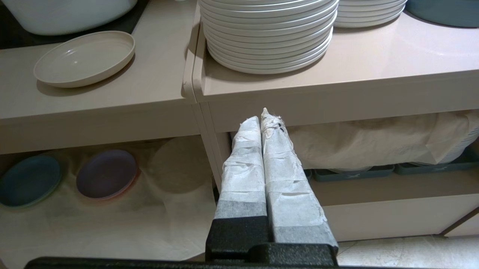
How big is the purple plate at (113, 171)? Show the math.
Physical span ≈ 19.8 cm
Endpoints: (77, 187), (135, 162)
Apparent span = √((135 − 77)² + (187 − 162)²) = 63 px
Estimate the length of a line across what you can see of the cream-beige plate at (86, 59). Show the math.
Physical span ≈ 19.6 cm
Endpoints: (36, 76), (134, 44)
Apparent span = √((134 − 36)² + (76 − 44)²) = 103 px
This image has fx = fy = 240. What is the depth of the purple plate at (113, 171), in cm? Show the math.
Depth = focal length × physical span ÷ apparent span = 240 × 19.8 ÷ 63 = 75.4 cm
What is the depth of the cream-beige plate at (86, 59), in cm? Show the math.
Depth = focal length × physical span ÷ apparent span = 240 × 19.6 ÷ 103 = 45.7 cm
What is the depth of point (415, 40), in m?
0.461
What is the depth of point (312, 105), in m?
0.427
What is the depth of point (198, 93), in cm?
40.0
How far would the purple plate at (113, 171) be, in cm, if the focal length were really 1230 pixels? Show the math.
Depth = focal length × physical span ÷ apparent span = 1230 × 19.8 ÷ 63 = 386.6 cm
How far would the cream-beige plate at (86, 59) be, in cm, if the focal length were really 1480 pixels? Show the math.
Depth = focal length × physical span ÷ apparent span = 1480 × 19.6 ÷ 103 = 281.6 cm
